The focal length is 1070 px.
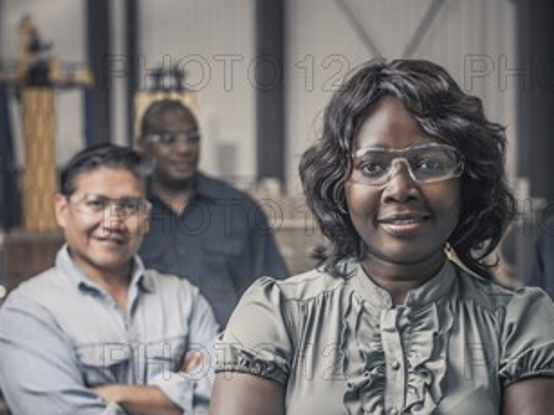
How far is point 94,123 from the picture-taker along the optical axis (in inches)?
537

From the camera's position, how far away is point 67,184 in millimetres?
2706

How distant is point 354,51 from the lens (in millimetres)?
9930

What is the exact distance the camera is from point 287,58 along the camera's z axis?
36.4 ft

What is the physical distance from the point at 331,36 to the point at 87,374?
805 cm

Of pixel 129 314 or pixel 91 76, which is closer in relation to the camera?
pixel 129 314

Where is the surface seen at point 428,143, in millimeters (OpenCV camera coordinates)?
(217, -92, 1535)

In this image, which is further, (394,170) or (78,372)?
(78,372)

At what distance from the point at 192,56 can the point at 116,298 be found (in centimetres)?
938

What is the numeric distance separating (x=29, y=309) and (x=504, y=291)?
137 cm

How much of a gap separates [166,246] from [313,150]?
1950mm

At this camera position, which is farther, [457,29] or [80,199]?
[457,29]

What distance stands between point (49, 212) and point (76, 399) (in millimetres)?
7655

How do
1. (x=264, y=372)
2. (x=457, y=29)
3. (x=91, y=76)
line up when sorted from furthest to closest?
(x=91, y=76)
(x=457, y=29)
(x=264, y=372)

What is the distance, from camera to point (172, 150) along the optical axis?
12.0 ft

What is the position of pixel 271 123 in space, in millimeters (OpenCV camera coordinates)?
(-56, -864, 11074)

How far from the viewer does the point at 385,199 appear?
5.01 feet

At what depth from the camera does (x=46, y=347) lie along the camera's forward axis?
2.55 meters

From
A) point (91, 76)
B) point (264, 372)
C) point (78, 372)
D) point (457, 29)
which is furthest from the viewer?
point (91, 76)

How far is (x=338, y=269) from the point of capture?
164 centimetres

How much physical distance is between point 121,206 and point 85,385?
450 mm

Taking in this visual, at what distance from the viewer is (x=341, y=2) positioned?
1020 centimetres

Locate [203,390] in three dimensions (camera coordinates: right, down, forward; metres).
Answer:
(-0.18, 0.44, 2.57)
